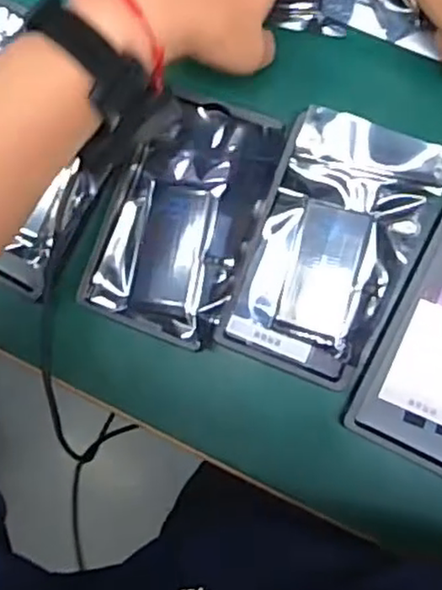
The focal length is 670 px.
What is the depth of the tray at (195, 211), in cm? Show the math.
Edges: (228, 105), (141, 331)
True size ≈ 16.1 cm
Size in pixels = √((228 − 141)² + (331 − 105)²) = 242 px
Depth = focal length × true size / size in pixels = 670 × 16.1 / 242 = 44.6 cm
